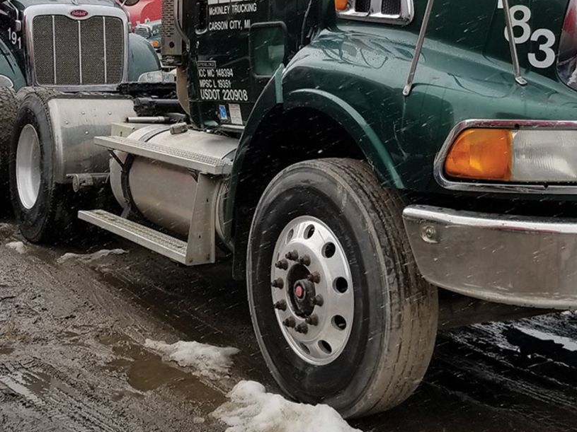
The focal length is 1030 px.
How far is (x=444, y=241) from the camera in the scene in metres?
3.46

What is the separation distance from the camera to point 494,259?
3.38m

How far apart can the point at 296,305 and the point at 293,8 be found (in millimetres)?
1364

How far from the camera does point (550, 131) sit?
3.31 m

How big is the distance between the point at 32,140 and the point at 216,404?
12.0 feet

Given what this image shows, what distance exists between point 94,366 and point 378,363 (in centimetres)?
167

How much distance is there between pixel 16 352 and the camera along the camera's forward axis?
5.09 metres

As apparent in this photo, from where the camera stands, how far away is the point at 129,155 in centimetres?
603

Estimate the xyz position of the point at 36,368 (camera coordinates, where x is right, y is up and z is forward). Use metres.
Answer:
(-1.14, -0.69, 4.86)

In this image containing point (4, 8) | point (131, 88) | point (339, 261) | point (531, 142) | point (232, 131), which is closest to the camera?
point (531, 142)

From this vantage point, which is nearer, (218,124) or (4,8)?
(218,124)

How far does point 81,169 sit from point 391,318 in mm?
3772

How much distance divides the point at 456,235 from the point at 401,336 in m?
0.49

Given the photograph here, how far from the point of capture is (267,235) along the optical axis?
14.0ft

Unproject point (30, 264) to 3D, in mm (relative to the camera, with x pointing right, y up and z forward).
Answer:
(-1680, -304, 6886)

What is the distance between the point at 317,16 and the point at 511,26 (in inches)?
46.4

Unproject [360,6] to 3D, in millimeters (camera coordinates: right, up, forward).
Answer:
(293, 860, 4178)

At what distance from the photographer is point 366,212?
374 cm

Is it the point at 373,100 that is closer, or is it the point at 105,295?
the point at 373,100

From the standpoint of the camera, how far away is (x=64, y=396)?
4483 millimetres

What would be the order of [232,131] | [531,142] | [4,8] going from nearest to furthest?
[531,142]
[232,131]
[4,8]

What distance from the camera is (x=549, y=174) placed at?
3.32m

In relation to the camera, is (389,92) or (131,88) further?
(131,88)
